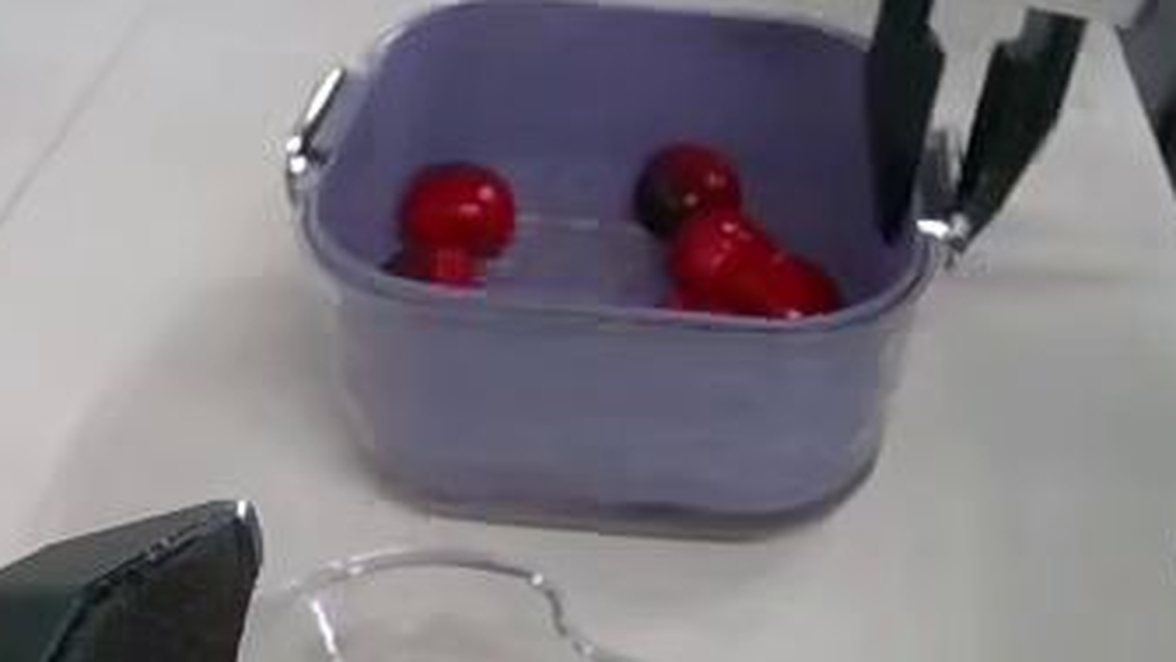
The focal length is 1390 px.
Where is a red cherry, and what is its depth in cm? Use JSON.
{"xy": [453, 201], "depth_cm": 38.6}
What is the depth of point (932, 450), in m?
0.367
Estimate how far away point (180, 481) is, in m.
0.356
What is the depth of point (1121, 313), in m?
0.416
